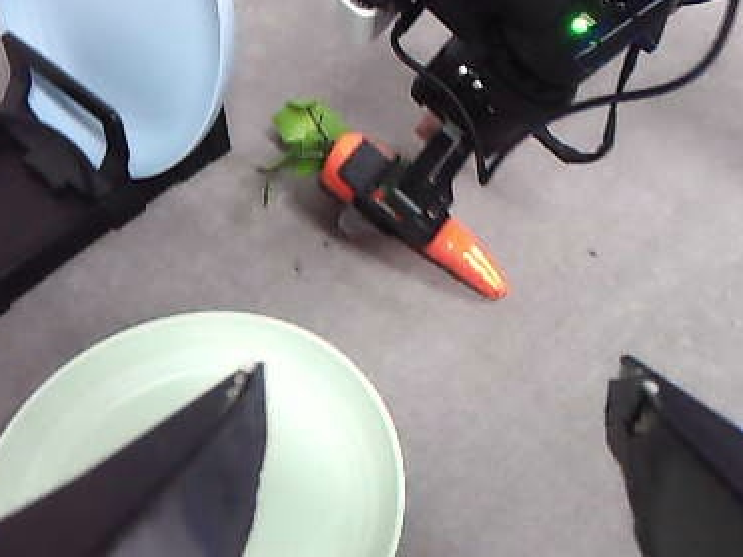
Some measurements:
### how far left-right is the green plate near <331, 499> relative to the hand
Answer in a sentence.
Seen from the wrist camera, the green plate near <331, 499> is offset from the fingertips by 2.2 in to the left.

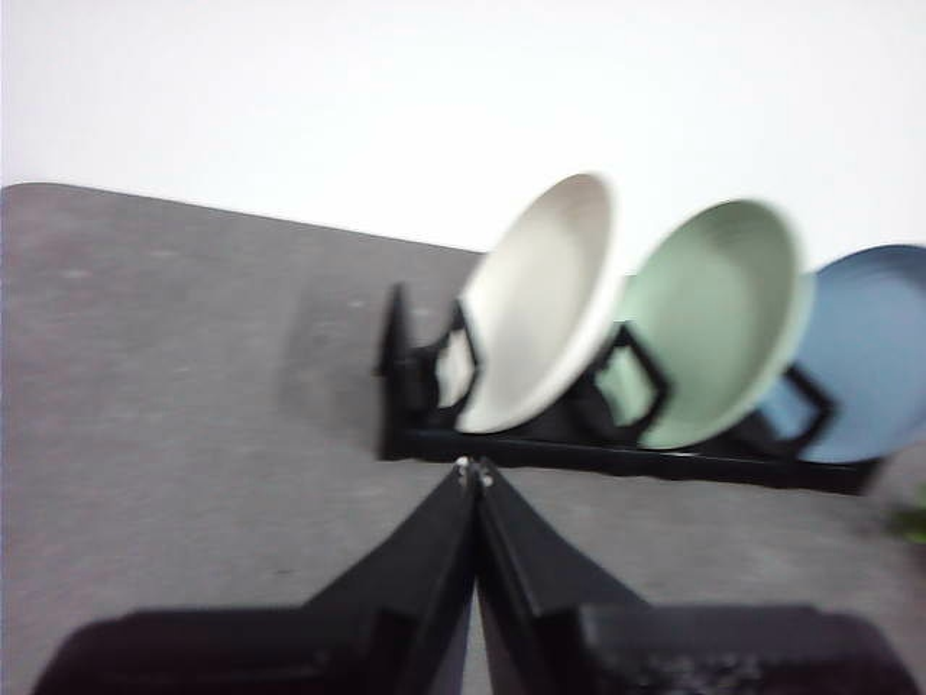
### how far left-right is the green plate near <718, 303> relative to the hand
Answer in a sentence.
Seen from the wrist camera, the green plate near <718, 303> is offset from the fingertips by 7.6 in to the right.

